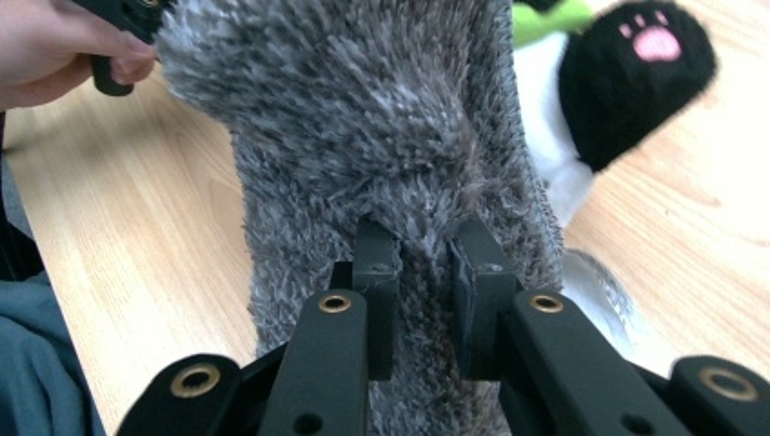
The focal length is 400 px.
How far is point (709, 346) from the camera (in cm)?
19.6
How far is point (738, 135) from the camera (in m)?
0.24
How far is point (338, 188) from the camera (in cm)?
9.6
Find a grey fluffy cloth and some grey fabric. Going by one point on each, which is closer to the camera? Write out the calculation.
Grey fluffy cloth: at (356, 89), depth ≈ 8.3 cm
Grey fabric: at (46, 404), depth ≈ 24.3 cm
Comparison: 8.3 < 24.3
Closer to the camera: grey fluffy cloth
